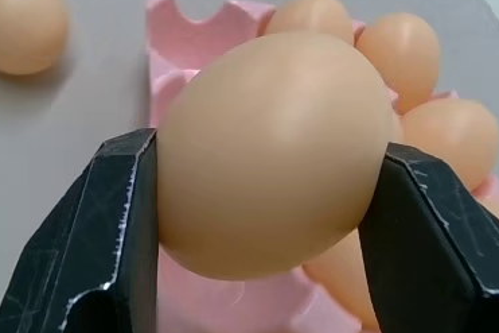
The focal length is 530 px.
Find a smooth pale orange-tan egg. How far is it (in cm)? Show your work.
Location: (457, 132)
Edges: (419, 106), (496, 161)
Span in pixels = sqrt((496 - 419)^2 + (161 - 106)^2) = 95 px
Physical span ≈ 3.6 cm
Distance = focal length * physical span / span in pixels = 530 * 3.6 / 95 = 20.1 cm
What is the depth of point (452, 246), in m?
0.07
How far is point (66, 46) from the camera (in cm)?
22.5
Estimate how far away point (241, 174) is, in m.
0.08
